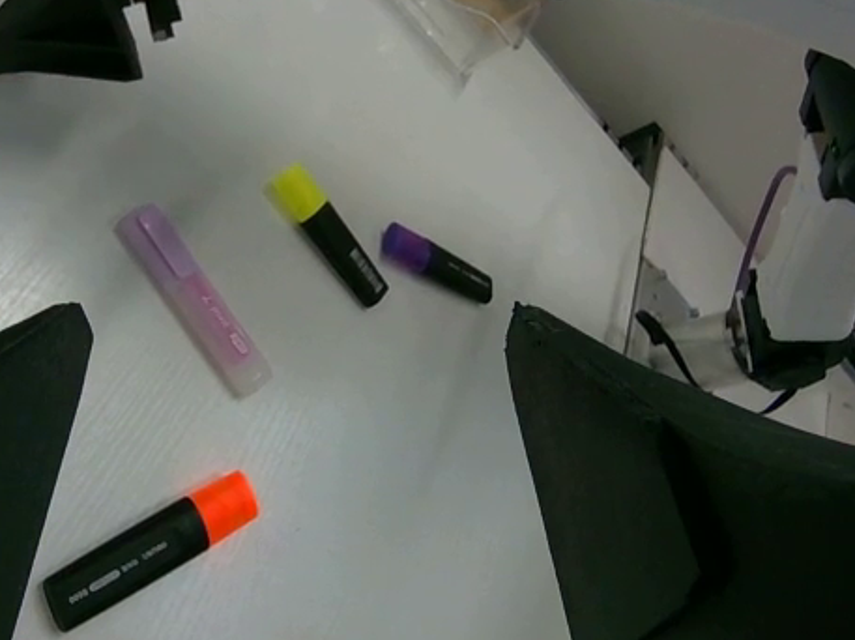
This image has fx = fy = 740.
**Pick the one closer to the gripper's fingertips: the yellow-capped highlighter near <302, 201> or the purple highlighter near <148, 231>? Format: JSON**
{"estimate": "purple highlighter"}

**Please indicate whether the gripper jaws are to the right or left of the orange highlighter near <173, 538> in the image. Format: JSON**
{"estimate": "right"}

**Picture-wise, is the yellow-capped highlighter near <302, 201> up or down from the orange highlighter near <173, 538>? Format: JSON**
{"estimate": "up"}

